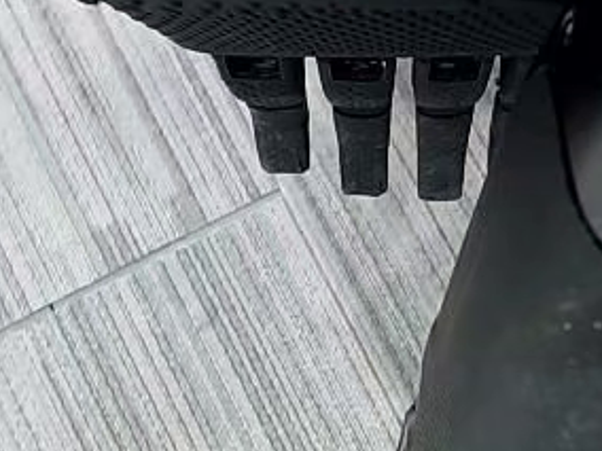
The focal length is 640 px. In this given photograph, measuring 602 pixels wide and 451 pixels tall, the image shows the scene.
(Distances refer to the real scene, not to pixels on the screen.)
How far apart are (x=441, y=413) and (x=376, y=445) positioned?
534mm

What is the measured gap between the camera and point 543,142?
0.059 m

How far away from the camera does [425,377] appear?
0.287ft

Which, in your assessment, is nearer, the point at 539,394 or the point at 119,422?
the point at 539,394

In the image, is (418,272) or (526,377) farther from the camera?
(418,272)

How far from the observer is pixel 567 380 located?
0.064 metres

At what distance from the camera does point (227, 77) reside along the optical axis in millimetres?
119

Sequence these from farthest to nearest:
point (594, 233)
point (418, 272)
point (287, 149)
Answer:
1. point (418, 272)
2. point (287, 149)
3. point (594, 233)

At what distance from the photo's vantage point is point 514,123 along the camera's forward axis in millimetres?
64

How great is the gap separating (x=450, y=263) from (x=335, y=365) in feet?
0.451

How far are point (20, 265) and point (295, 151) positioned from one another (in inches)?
21.46

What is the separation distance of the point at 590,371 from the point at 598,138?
0.081 ft

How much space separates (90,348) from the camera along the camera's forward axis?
0.628 m

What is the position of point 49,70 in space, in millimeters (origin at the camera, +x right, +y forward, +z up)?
(-231, 645, 147)

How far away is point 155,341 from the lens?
0.619 meters

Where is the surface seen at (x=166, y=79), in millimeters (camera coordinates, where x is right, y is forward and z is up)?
(-124, 627, 139)

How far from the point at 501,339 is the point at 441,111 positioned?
65 millimetres

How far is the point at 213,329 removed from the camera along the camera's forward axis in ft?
2.005

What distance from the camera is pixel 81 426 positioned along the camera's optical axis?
0.625 metres

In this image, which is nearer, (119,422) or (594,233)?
(594,233)

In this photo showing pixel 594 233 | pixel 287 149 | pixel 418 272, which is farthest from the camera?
pixel 418 272

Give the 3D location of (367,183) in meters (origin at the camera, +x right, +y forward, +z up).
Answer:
(0.019, 0.177, 0.012)
